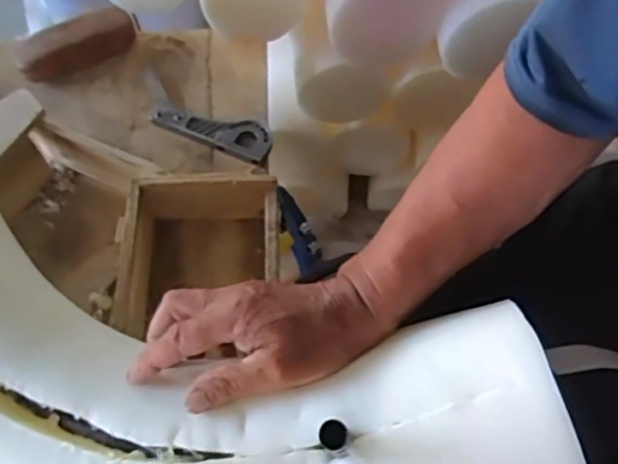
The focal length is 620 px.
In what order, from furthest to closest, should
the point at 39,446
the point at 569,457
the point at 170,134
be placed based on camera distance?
the point at 170,134, the point at 39,446, the point at 569,457

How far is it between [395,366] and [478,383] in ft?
0.160

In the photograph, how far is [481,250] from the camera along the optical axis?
428 mm

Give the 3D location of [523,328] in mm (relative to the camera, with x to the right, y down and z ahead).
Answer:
(127, 57, 382)

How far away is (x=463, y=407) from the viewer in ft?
1.173

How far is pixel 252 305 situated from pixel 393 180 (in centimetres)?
64.7

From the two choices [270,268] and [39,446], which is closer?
[39,446]

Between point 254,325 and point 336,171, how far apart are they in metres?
0.690

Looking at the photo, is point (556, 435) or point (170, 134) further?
point (170, 134)

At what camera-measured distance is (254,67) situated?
78.0cm

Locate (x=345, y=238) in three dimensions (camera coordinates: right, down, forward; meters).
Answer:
(0.061, 0.011, 1.058)

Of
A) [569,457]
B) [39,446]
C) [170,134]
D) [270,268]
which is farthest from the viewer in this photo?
[170,134]

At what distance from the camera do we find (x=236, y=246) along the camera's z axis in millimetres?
672

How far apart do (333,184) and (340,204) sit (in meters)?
0.037

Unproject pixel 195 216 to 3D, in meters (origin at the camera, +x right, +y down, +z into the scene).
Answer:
(-0.127, -0.017, 0.684)

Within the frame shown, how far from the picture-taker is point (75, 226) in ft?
2.275

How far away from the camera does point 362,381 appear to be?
38.3 centimetres

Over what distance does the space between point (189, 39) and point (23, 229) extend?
332 millimetres

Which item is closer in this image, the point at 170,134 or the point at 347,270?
the point at 347,270

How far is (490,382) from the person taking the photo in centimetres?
36.2

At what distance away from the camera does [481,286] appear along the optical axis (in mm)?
485

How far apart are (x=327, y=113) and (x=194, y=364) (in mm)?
535

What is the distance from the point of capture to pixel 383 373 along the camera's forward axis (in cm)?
38.3
